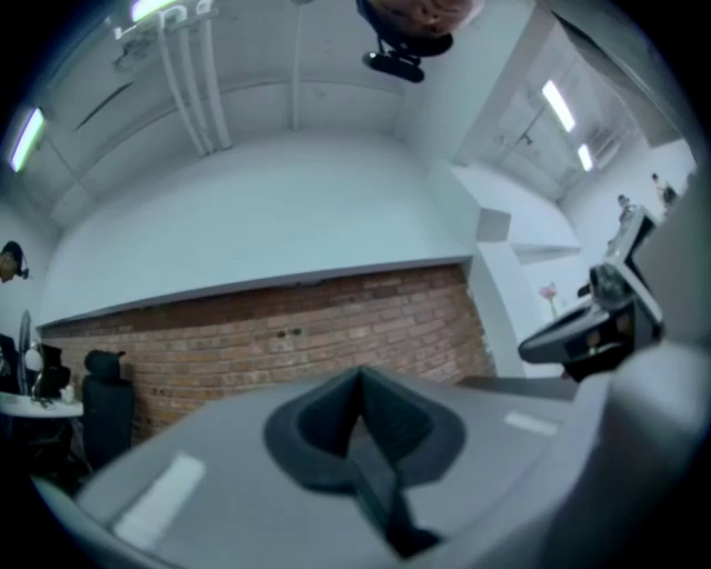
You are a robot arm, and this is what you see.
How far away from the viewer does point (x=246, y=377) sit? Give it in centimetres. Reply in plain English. Roughly 59.2 cm from the viewpoint.
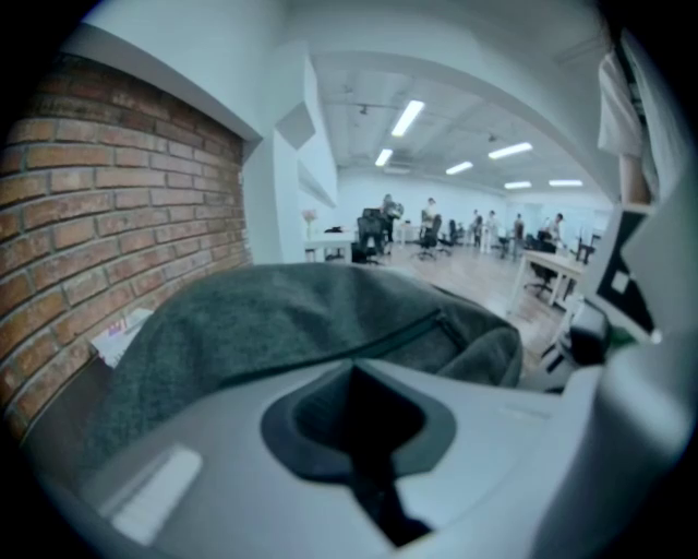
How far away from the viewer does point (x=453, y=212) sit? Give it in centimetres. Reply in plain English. Roughly 483.2 cm from the viewpoint.
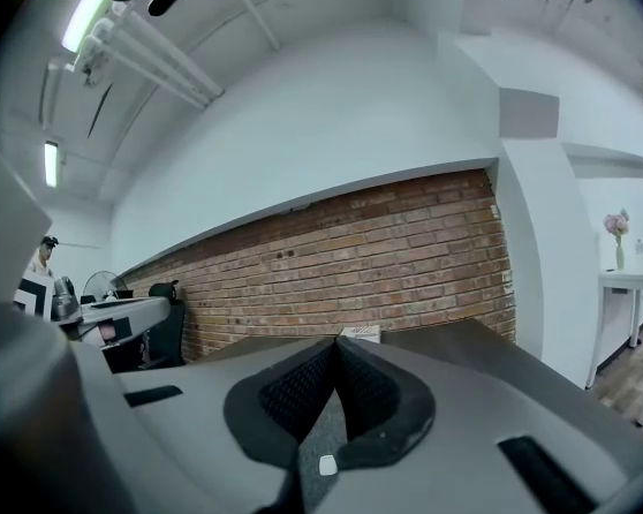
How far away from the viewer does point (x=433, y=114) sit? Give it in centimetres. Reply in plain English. Roughly 55.8 cm from the viewpoint.
